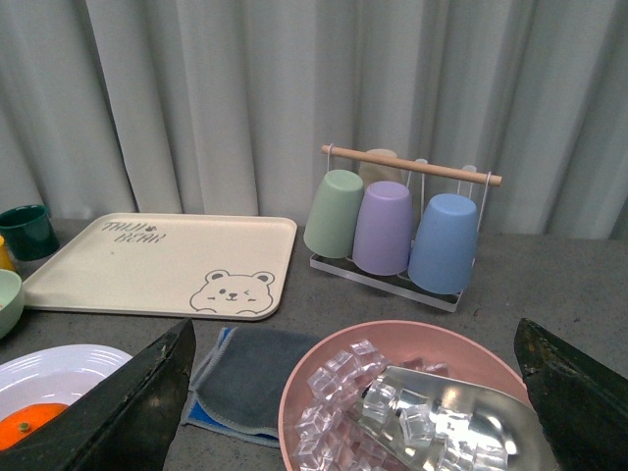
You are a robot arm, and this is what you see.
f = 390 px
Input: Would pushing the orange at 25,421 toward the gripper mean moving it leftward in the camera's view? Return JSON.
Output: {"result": "no"}
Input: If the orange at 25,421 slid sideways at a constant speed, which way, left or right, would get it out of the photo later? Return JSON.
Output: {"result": "right"}
